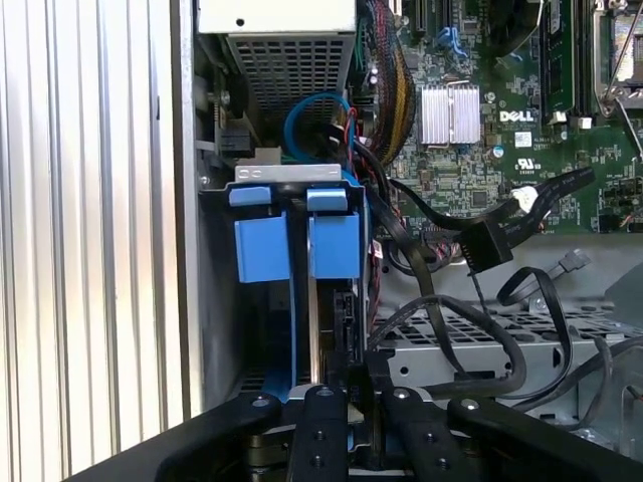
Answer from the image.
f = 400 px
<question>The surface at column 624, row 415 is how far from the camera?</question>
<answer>Approximately 19 centimeters.</answer>
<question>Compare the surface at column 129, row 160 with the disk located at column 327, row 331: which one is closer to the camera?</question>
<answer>The disk located at column 327, row 331 is the nearer one.</answer>
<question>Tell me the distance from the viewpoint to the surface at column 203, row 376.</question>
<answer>I'd say 16 centimeters.</answer>
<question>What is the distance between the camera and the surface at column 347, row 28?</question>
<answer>Roughly 16 centimeters from the viewpoint.</answer>
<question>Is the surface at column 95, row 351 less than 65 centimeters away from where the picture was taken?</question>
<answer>yes</answer>
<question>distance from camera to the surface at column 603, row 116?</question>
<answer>Roughly 30 centimeters.</answer>
